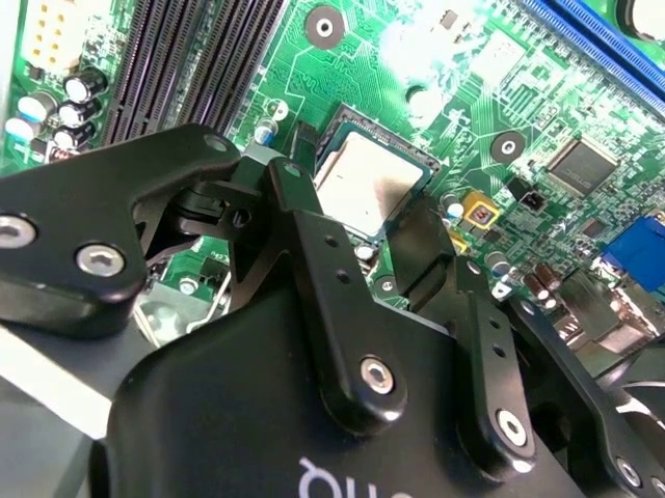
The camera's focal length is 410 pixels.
Comparing how far pixel (633, 92) and pixel (357, 351) are from the camera, the nearer is pixel (357, 351).
From where the picture was taken, pixel (68, 250) is about 2.5 inches away.
The actual distance between pixel (278, 334) and pixel (479, 155) is close to 4.3 inches.
Given pixel (72, 129) and pixel (278, 334), the farther one from the lens is pixel (72, 129).
From the viewpoint of this photo, pixel (434, 476) is 2.6 inches away.
The distance from the camera to pixel (479, 155) is 5.8 inches.
